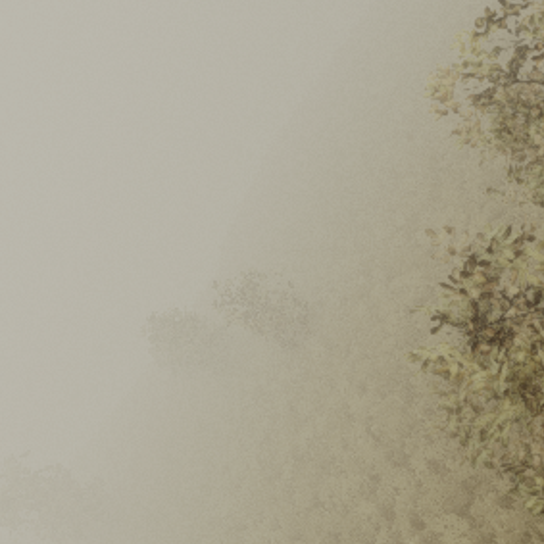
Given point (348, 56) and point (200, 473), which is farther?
point (348, 56)

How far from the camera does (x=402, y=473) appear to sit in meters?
12.6

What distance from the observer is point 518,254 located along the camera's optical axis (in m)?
7.58

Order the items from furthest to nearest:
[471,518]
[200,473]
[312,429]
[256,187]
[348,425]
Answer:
[256,187] > [200,473] > [312,429] > [348,425] > [471,518]

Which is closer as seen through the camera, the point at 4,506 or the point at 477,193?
the point at 477,193

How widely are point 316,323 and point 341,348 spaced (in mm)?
2709

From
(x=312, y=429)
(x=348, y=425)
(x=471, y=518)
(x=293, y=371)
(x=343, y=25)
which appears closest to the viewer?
(x=471, y=518)

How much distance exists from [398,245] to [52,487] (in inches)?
806

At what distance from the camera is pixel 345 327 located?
18.4 m

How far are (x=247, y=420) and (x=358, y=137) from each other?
13.9 meters

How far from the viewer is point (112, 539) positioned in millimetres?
28133

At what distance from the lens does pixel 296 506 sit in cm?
1452

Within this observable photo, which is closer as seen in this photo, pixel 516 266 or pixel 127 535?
pixel 516 266

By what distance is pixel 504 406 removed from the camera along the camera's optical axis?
22.4ft

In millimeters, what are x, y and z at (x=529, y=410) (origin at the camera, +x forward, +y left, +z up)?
(7161, -2555, -1409)

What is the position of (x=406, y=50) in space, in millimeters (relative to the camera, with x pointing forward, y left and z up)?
(30211, -5969, 10382)

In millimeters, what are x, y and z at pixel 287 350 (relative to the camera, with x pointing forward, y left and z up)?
(21492, -340, -2619)

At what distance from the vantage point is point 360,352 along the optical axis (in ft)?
54.6

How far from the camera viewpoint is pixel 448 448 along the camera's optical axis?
11.6 metres

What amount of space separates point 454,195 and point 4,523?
78.9 feet
